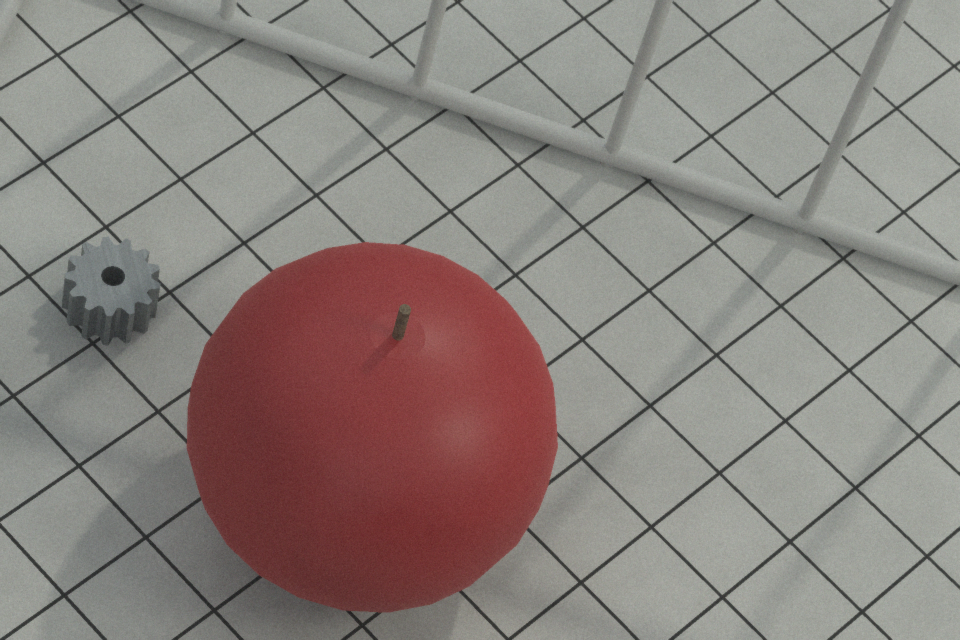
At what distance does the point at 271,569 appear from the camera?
2.101 ft

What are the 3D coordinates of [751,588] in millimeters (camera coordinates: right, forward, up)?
(63, 697, -62)

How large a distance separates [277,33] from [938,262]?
0.576ft

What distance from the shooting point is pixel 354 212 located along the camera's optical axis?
2.413 feet

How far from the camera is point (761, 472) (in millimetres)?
715

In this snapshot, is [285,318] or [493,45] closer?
[285,318]

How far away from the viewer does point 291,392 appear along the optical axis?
0.623 metres

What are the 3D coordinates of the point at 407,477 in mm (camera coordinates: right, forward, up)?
(-15, 620, -33)

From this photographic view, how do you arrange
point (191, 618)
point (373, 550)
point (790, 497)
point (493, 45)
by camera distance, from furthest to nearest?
point (493, 45)
point (790, 497)
point (191, 618)
point (373, 550)

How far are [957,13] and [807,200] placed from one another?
0.093 meters

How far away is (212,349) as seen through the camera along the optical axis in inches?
25.37

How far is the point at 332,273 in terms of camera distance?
63.9 cm

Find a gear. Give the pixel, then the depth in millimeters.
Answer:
(111, 290), 696 millimeters

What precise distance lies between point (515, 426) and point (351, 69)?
0.500 ft

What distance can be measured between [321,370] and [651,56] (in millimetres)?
142

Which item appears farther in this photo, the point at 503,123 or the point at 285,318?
the point at 503,123

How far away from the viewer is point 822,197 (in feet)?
2.439

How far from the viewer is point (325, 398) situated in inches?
24.45
